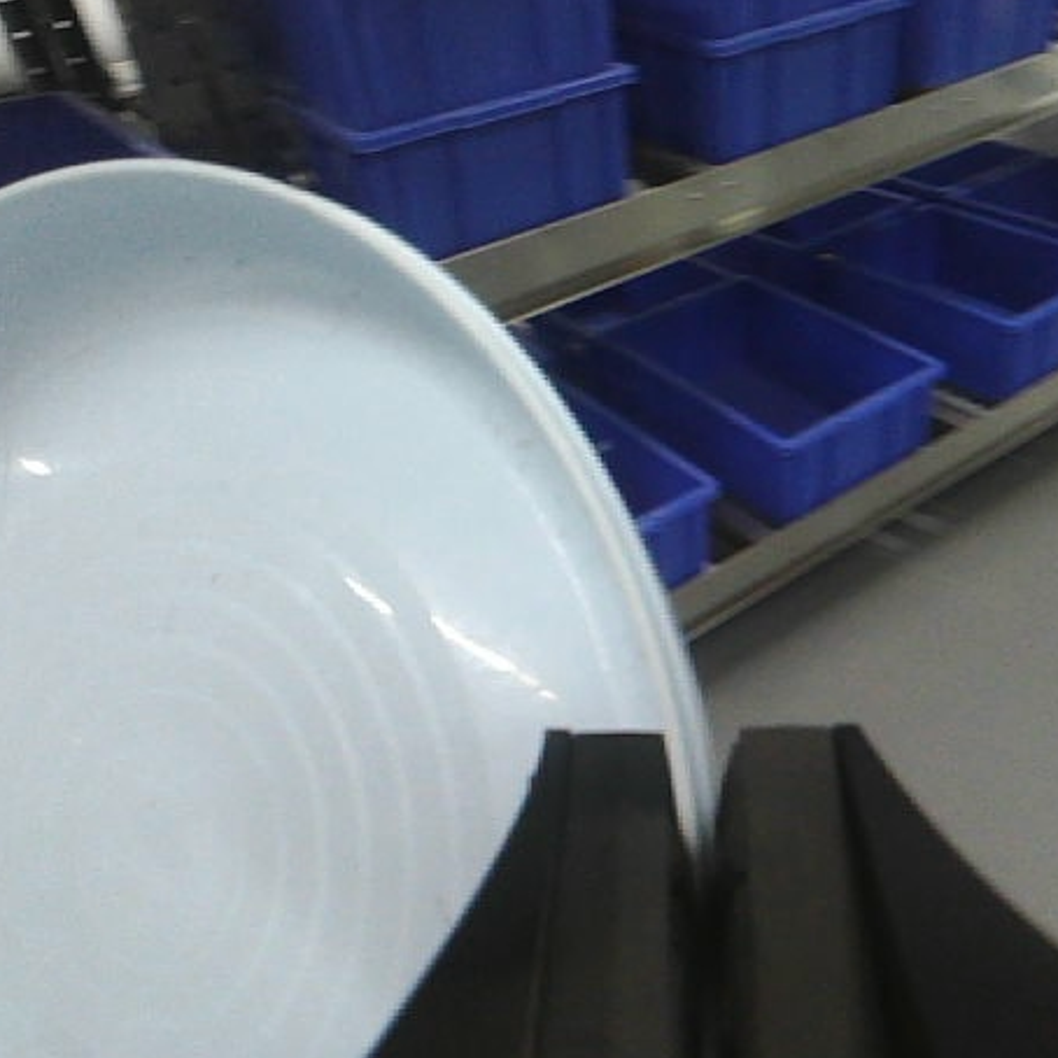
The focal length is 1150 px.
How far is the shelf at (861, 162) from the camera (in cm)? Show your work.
Real size ≈ 9.3 cm
Opposite edges: (848, 124), (870, 185)
Apparent size = √((870 − 848)² + (185 − 124)²) = 65 px
Depth = focal length × real size / apparent size = 1150 × 9.3 / 65 = 164.5 cm
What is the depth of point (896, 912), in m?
0.085
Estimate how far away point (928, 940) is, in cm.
8.1
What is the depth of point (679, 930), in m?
0.091
